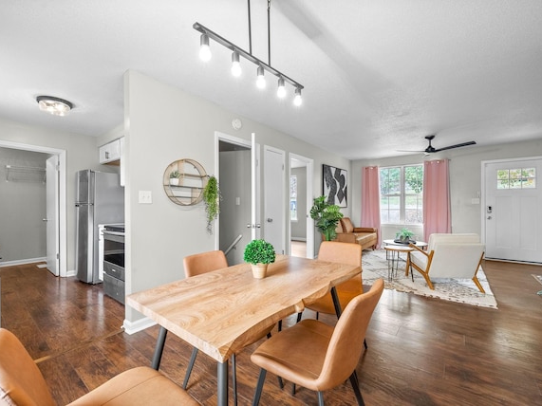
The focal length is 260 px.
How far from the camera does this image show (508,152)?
5.34 metres

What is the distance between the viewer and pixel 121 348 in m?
2.05

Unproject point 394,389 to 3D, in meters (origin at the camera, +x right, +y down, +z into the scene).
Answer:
(0.75, 1.15, 1.65)

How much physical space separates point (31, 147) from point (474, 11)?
5.17 metres

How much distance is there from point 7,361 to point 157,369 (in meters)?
0.74

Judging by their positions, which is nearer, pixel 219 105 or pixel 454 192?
pixel 219 105

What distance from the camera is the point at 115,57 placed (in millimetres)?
2083

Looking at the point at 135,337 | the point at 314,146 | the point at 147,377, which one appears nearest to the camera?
the point at 147,377

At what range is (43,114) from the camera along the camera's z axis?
10.8 feet

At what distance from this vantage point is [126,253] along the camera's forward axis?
2.28 m

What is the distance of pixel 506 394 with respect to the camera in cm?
164

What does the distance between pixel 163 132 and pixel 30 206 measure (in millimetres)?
4384

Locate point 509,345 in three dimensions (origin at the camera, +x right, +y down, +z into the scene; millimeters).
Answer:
(1899, 1142, 2189)

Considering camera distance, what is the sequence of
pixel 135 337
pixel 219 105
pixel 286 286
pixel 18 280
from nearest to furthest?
1. pixel 286 286
2. pixel 135 337
3. pixel 219 105
4. pixel 18 280

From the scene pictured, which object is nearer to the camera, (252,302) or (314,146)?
(252,302)

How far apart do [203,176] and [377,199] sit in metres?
5.25

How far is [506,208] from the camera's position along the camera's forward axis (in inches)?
210

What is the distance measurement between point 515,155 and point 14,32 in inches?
290

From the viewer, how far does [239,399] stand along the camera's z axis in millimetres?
1531

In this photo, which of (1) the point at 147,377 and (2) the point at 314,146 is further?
(2) the point at 314,146

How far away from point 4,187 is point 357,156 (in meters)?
7.39

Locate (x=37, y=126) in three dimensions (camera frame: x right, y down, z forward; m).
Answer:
(-3.46, -1.13, 3.72)

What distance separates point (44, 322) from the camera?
2459 millimetres
